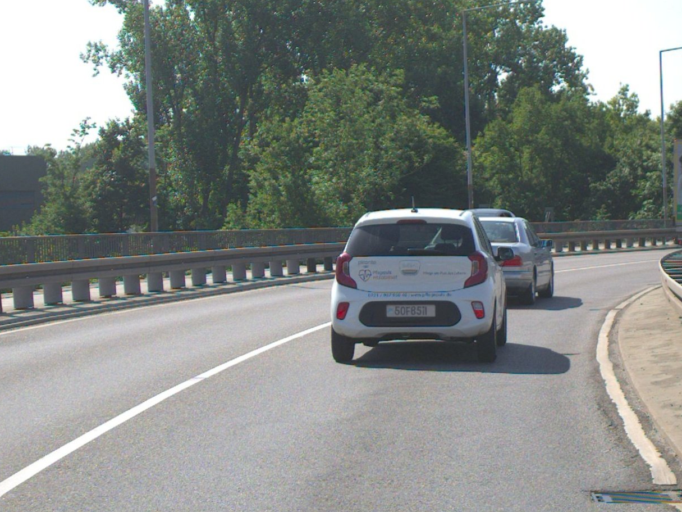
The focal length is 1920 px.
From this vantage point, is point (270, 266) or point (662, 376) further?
point (270, 266)

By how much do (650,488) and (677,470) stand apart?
41 cm

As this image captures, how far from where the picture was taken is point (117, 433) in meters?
12.8

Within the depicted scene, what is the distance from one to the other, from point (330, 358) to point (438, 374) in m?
1.94

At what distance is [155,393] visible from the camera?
611 inches

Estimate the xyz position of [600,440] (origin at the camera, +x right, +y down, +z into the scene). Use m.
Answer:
(1.72, 1.22, 12.81)

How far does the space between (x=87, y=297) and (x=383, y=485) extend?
20575 mm

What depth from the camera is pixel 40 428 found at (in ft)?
43.3

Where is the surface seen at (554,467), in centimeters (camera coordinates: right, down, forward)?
(126, 124, 1142)

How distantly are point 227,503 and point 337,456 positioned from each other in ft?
5.81

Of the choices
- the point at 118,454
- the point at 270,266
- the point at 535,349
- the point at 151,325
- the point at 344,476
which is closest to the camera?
the point at 344,476

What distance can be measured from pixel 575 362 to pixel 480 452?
6.96 m

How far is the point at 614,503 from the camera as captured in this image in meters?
10.3

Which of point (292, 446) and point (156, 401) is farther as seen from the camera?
point (156, 401)

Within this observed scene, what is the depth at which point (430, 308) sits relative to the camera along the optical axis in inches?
700

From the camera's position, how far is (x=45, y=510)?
969 cm

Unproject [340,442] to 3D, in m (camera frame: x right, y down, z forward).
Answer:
(0.00, 1.20, 12.43)

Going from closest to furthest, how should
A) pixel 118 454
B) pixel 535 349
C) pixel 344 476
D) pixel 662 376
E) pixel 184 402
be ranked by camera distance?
pixel 344 476
pixel 118 454
pixel 184 402
pixel 662 376
pixel 535 349

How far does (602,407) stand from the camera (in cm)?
1471

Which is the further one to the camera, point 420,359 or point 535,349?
point 535,349

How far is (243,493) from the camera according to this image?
1032cm

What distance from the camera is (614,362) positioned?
18.3 meters

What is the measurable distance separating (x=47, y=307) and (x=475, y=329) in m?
10.5
